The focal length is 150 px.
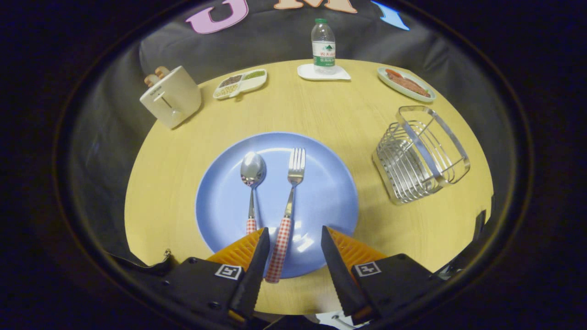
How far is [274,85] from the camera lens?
33.1cm

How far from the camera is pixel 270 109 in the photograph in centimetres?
28.2

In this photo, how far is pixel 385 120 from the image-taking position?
24.1 cm

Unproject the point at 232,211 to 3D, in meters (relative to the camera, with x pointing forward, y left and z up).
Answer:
(0.183, 0.086, -0.062)

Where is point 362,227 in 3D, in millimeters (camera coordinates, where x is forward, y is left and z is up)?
(165, -83, -82)

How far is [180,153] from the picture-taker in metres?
0.258

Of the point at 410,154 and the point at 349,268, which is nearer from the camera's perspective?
the point at 349,268

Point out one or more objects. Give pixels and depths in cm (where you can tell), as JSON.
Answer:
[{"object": "fork", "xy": [289, 202], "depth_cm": 17.9}, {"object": "cream toaster", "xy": [171, 97]}, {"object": "water bottle", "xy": [323, 46]}, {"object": "blue plate", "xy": [321, 202], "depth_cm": 18.0}, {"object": "wire cutlery holder", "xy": [419, 156]}, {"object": "spoon", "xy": [252, 176], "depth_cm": 19.4}]

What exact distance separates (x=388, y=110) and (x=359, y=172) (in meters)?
0.194

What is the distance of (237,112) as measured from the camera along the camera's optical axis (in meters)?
0.292

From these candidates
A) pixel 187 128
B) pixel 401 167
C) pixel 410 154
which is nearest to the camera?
pixel 401 167

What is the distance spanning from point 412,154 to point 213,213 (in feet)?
1.005

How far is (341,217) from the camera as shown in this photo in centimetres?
16.1

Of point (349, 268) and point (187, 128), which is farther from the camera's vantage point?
point (187, 128)

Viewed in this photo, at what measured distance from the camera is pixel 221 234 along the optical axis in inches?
6.45

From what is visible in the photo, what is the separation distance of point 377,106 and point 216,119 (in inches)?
14.15

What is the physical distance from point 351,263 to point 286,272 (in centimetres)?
9.1

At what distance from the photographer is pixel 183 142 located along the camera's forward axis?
27.4 cm
